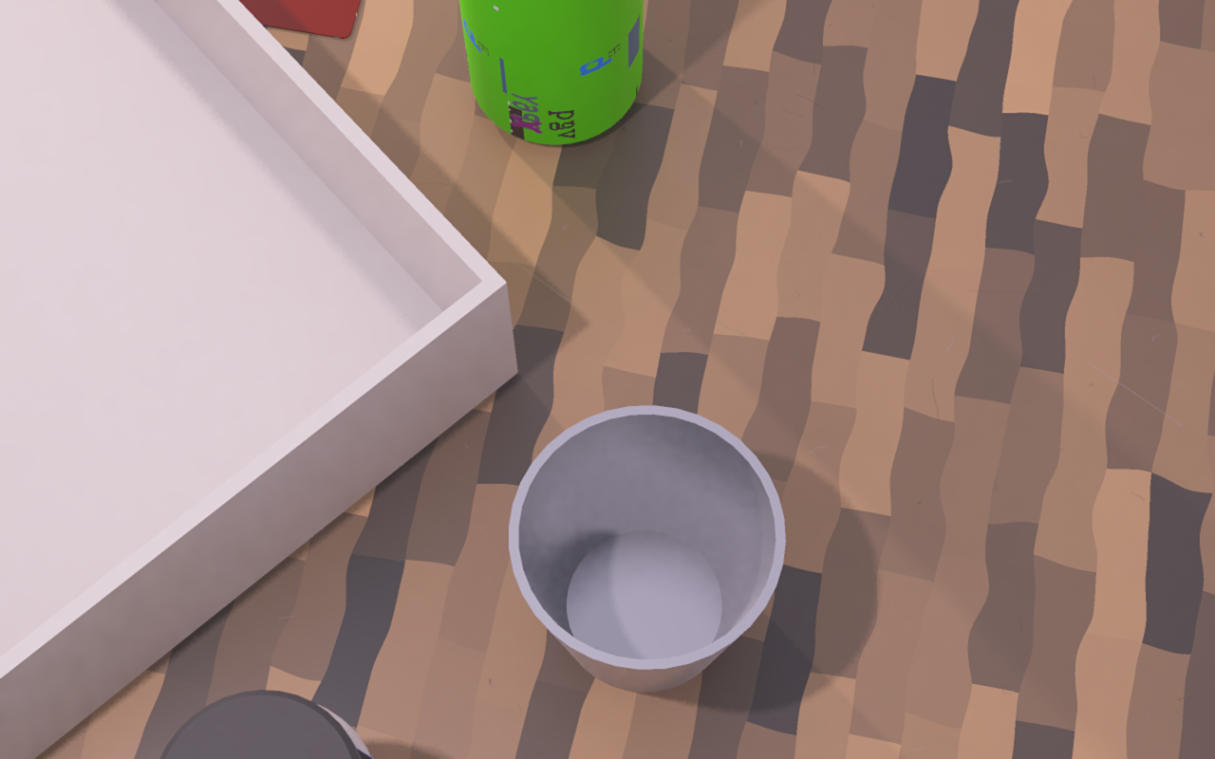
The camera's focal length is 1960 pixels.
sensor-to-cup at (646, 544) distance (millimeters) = 673
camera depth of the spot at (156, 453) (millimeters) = 688
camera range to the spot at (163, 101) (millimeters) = 743
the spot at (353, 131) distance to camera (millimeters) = 655
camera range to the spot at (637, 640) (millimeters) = 660
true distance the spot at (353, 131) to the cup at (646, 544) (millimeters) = 171
